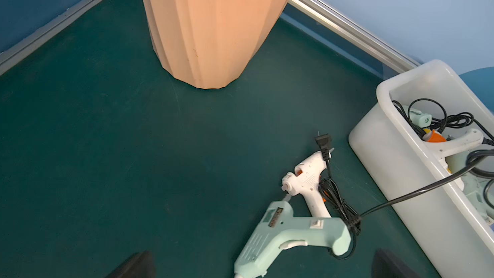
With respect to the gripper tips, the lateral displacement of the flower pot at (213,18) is 2 inches left.
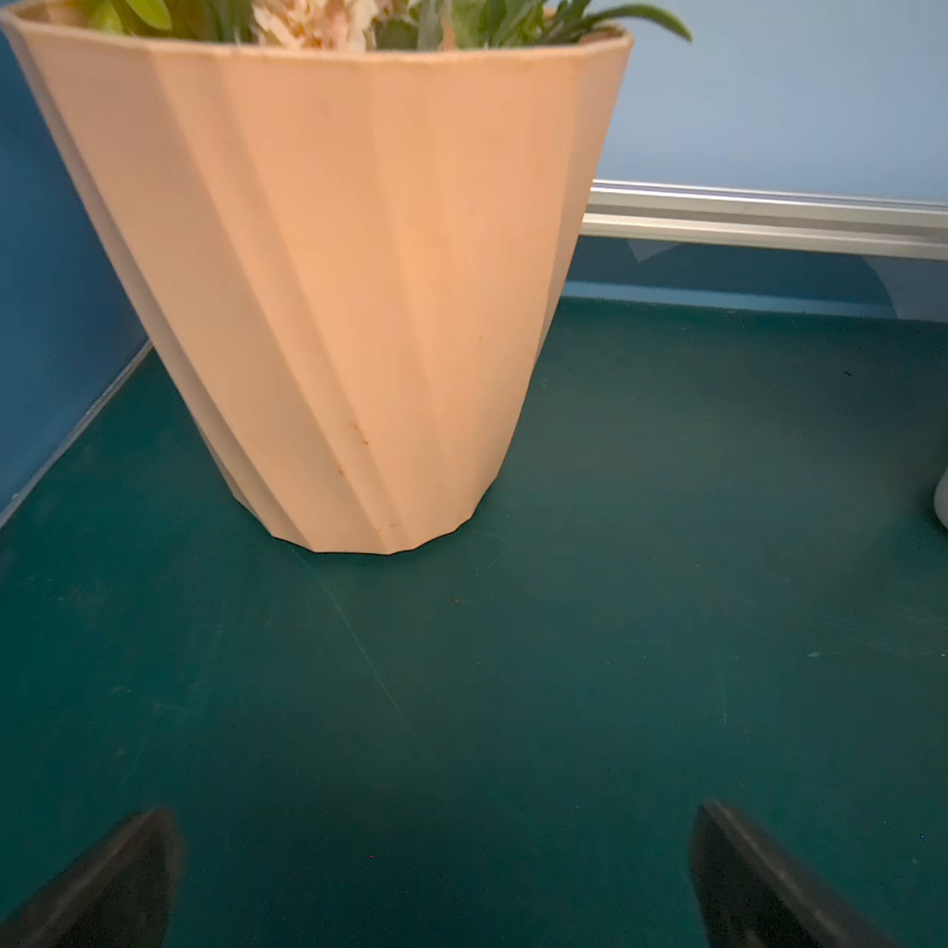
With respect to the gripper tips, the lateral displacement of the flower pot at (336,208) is 1 inch left.
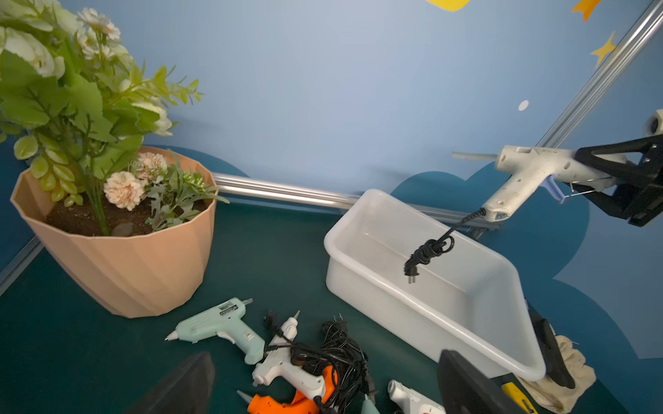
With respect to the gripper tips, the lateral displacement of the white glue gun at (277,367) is 3 inches left.
